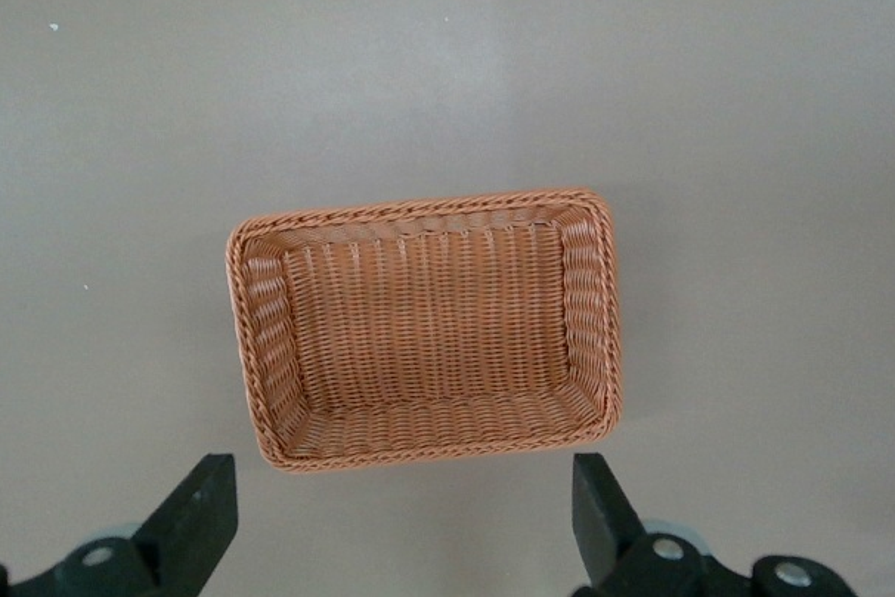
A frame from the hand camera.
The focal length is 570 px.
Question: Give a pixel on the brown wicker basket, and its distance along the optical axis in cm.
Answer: (x=424, y=444), 54.5 cm

